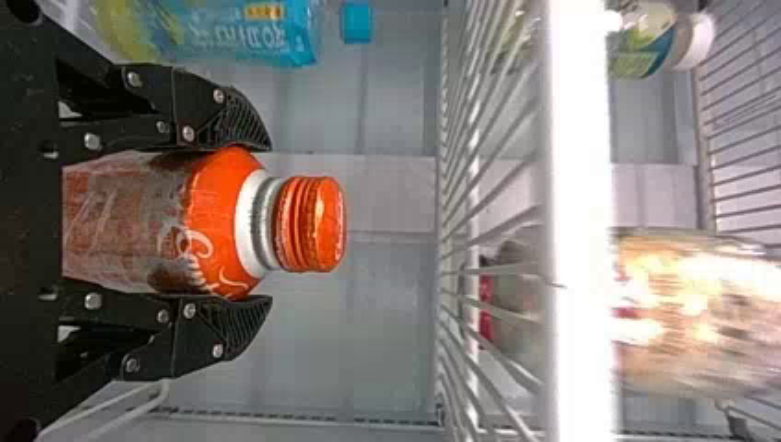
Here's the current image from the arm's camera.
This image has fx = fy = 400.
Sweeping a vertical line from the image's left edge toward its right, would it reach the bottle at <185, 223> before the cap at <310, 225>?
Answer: yes
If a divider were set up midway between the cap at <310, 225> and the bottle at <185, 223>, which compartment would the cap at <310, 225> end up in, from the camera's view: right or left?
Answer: right
